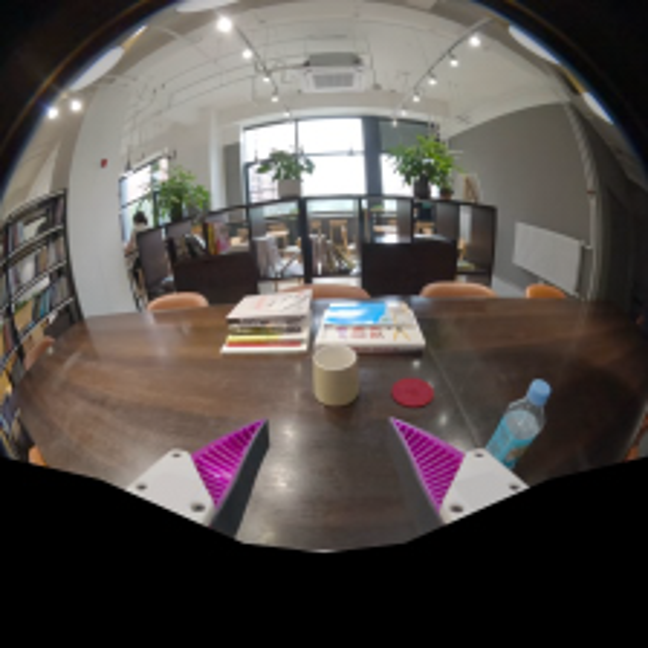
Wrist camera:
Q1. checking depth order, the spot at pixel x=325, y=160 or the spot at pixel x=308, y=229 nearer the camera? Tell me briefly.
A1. That's the spot at pixel x=308, y=229.

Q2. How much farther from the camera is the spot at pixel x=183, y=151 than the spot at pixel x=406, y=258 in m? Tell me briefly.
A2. Around 2.48 metres deeper.

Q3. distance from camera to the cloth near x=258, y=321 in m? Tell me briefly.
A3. I can't find the cloth in this picture.

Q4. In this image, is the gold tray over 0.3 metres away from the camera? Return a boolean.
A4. I don't see any gold tray in this image.

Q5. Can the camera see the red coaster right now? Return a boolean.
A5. True

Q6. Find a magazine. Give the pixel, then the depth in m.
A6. x=371, y=322, 0.70 metres

